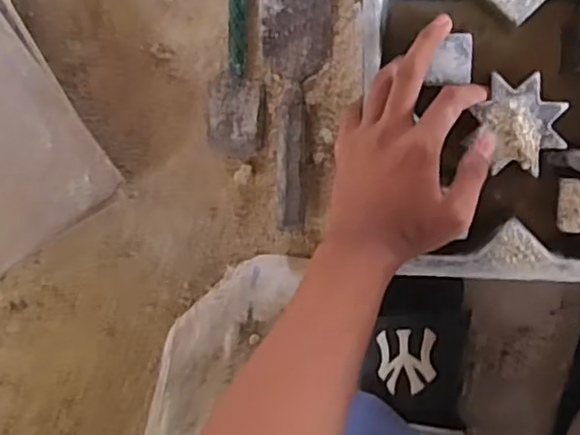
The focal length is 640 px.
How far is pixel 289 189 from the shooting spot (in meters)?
0.611

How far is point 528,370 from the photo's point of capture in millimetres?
605

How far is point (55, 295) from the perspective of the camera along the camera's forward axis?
0.709 metres

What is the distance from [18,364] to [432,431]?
437 millimetres

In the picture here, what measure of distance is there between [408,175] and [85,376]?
450 mm

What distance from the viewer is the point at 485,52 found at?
517 millimetres

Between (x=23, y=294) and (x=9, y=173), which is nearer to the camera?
(x=9, y=173)

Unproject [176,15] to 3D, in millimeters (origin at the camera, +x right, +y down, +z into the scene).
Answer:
(-111, -201, 634)

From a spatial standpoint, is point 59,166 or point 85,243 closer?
point 59,166

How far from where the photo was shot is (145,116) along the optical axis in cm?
66.3

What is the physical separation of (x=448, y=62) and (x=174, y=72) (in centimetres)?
30.4

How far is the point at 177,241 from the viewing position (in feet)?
2.218

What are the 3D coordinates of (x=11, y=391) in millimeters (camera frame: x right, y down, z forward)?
(-286, 176, 745)

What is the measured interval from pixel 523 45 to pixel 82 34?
436 mm

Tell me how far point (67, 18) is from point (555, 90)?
0.484 metres

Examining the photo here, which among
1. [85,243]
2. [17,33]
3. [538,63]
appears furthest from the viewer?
[85,243]

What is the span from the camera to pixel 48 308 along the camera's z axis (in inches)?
28.01

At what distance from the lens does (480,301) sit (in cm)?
60.7

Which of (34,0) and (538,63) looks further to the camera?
(34,0)

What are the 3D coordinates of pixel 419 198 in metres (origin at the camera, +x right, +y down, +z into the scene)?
(0.087, -0.014, 0.422)

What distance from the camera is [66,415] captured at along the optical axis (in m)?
0.721

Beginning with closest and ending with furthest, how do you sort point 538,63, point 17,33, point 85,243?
point 538,63
point 17,33
point 85,243
